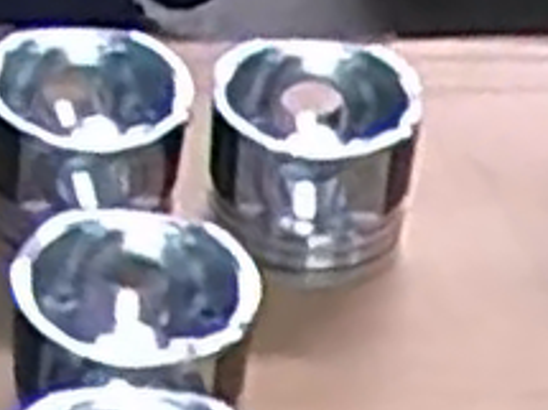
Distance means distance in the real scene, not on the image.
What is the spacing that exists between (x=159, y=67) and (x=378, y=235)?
0.172 metres

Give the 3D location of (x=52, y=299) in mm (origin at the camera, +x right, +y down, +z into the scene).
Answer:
(-109, 47, 795)

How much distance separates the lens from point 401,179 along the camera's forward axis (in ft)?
2.909

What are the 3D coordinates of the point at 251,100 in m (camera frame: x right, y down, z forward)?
(-0.013, -0.059, 0.926)

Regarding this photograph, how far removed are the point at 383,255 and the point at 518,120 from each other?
199mm

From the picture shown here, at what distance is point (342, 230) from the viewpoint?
2.938 feet

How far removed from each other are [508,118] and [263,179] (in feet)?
0.791

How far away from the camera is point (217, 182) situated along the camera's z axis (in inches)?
35.27

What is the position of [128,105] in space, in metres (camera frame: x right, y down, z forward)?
(-0.086, -0.059, 0.962)

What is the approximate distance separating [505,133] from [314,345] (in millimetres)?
247

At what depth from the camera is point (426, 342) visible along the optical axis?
89.9 centimetres

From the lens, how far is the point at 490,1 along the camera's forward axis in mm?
1719

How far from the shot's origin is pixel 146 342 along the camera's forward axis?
74.7cm

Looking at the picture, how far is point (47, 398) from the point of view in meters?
0.689

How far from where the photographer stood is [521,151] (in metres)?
1.044

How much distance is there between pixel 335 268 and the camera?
90.9cm
